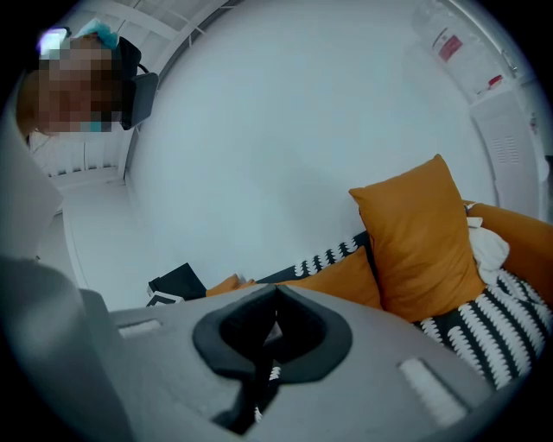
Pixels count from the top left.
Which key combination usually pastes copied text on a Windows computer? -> Ctrl+V
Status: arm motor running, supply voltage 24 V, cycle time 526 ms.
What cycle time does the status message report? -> The reported cycle time is 526 ms.
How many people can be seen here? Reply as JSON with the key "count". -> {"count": 1}
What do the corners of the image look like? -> Dark, from fisheye vignetting
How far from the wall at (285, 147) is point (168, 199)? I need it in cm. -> Around 118.6 cm
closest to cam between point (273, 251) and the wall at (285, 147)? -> The wall at (285, 147)
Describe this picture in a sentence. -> A fisheye view from a gripper shows orange cushions on black and white patterned fabric against a pale wall, with a person whose face is blurred at the upper left.
